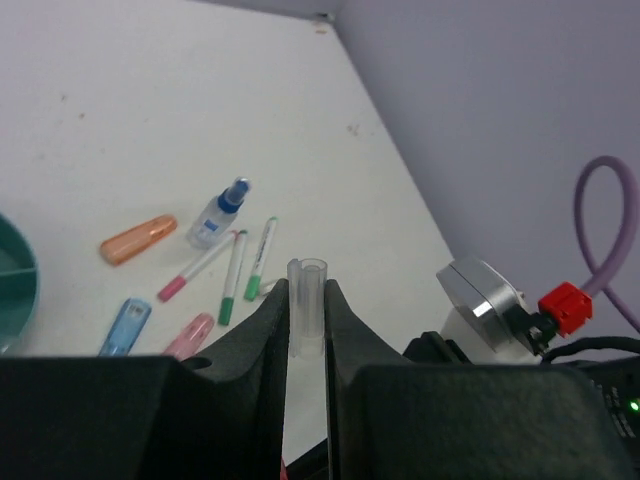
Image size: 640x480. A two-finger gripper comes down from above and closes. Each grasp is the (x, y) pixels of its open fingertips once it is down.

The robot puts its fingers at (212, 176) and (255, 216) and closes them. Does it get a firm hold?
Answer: Yes

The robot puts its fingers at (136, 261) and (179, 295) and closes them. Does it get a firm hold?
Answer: No

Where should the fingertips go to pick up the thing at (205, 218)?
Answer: [[209, 198], [252, 206]]

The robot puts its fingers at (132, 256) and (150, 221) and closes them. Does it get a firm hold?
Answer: No

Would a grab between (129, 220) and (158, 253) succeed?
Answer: Yes

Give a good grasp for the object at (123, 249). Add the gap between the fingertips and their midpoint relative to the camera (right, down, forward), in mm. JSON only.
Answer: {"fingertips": [[128, 221], [154, 255]], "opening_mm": 46, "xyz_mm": [-202, -5, 424]}

